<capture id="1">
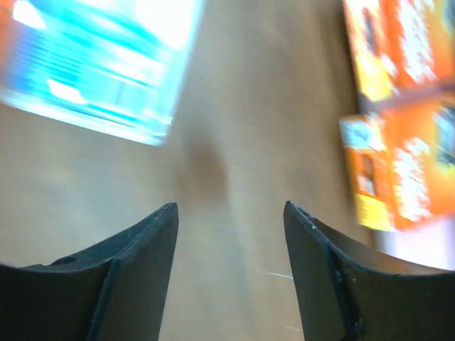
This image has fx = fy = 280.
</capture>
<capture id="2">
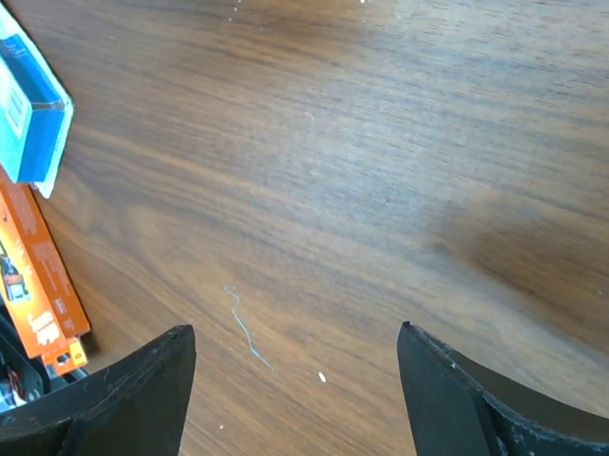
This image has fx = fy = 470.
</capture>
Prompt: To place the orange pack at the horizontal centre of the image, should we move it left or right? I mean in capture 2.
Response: Right

